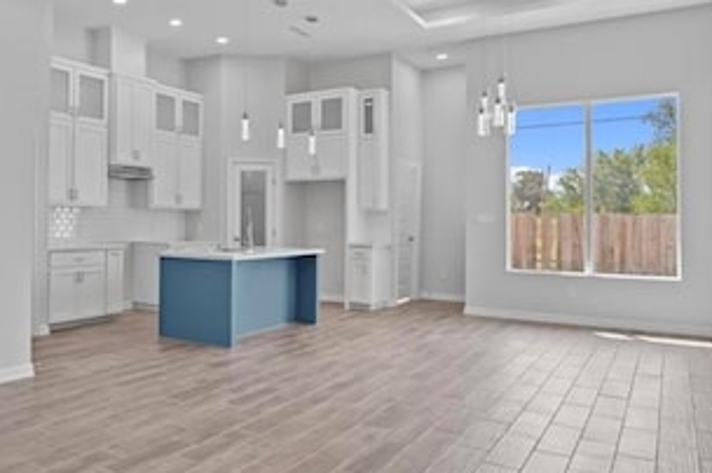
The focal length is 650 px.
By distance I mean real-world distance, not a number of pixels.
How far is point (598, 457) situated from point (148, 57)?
24.0 feet

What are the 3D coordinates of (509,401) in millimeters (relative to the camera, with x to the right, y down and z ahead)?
(918, 1058, 4587)

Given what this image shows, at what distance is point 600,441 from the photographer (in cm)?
391

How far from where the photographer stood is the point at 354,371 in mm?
5164

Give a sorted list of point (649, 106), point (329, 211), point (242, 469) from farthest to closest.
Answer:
point (329, 211) → point (649, 106) → point (242, 469)

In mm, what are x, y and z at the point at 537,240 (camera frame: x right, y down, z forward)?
(2022, 27, 8463)

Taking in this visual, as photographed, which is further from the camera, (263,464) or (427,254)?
(427,254)

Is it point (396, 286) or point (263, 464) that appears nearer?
point (263, 464)

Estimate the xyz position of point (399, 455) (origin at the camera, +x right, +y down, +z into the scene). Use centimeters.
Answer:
(17, 108, 339)

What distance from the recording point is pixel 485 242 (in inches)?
341

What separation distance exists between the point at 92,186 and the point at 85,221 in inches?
25.8

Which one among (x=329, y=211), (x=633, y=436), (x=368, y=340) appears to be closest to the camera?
(x=633, y=436)

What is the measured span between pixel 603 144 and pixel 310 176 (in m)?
3.47

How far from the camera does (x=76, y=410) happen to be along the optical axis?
12.1 feet

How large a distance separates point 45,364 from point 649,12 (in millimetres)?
7187

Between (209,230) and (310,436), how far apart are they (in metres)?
5.83

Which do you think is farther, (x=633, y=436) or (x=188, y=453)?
(x=633, y=436)

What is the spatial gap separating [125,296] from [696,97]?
6.80 m

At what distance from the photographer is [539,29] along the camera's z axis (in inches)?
325

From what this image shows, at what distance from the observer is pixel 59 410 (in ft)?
12.1

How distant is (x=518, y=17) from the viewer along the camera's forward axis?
25.5 ft

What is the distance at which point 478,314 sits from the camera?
8.60 meters

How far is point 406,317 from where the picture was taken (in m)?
8.30
